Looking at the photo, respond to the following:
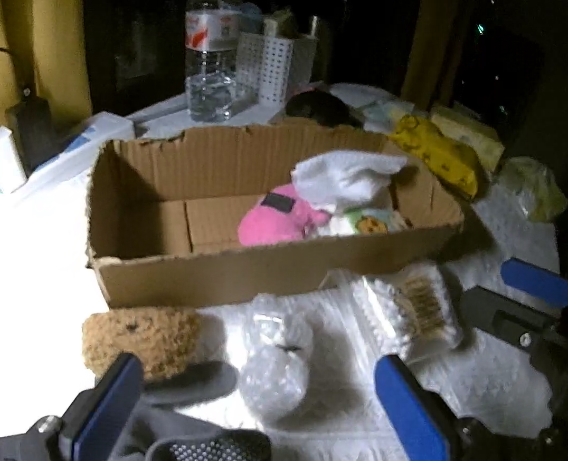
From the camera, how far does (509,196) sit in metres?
0.42

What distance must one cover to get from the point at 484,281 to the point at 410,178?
0.13m

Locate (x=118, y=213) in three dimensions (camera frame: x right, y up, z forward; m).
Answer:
(-0.136, 0.017, 0.243)

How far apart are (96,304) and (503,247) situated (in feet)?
1.38

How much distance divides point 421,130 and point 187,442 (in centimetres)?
41.6

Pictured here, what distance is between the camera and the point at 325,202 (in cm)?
24.0

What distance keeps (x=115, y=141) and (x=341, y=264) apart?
7.47 inches

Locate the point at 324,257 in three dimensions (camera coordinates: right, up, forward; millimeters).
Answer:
(24, -16, 192)

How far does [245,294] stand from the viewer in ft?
0.67

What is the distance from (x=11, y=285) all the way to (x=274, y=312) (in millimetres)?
207

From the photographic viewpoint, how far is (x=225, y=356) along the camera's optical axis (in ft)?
0.61

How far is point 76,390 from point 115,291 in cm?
6.9

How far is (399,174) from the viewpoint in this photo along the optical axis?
296 mm

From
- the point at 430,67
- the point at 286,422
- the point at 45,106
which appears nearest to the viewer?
the point at 286,422

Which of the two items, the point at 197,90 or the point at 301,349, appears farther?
the point at 197,90

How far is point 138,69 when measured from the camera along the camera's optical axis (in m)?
0.57

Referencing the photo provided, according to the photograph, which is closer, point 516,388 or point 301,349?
point 301,349

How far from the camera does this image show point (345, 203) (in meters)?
0.24

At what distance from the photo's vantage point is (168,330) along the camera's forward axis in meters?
0.16

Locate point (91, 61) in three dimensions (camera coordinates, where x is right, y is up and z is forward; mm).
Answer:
(-245, 235, 330)

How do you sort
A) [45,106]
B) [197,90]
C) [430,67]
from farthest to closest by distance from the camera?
[430,67] > [197,90] > [45,106]

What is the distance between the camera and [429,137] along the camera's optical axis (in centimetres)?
37.6

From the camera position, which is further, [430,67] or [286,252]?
[430,67]
